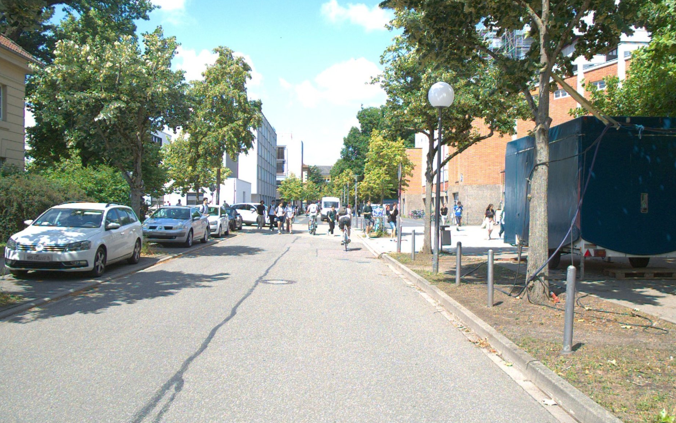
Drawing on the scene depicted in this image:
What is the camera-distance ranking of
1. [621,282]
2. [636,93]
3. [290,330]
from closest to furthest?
1. [290,330]
2. [621,282]
3. [636,93]

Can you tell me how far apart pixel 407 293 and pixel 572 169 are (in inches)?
165

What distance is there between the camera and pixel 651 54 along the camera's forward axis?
26.4 feet

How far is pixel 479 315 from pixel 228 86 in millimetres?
25471

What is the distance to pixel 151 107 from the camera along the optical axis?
17774mm

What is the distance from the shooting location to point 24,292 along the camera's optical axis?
10106mm

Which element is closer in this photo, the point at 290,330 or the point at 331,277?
the point at 290,330

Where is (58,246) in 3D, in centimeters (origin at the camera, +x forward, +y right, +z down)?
(1146, -545, 64)

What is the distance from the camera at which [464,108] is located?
635 inches

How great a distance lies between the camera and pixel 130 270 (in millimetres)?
13657

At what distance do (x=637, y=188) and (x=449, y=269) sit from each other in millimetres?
4378

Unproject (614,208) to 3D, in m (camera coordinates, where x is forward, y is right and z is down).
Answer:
(11.24, 5.30, -0.05)

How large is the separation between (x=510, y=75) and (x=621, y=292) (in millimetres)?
3766

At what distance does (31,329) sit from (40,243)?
172 inches

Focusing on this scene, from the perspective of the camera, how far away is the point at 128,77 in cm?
1589

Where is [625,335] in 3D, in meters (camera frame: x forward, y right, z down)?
(6.61, 3.24, 1.32)

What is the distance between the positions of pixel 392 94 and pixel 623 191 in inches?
343

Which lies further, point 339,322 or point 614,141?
point 614,141

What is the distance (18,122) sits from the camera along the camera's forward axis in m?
27.8

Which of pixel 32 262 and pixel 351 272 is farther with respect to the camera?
pixel 351 272

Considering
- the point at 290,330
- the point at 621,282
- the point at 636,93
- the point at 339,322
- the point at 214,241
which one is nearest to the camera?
the point at 290,330

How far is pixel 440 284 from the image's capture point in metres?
11.0

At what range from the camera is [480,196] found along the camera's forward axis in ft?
153
